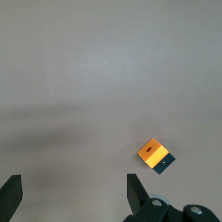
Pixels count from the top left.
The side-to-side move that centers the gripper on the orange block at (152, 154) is 213 millimeters right.
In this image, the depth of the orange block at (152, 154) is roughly 536 millimeters.
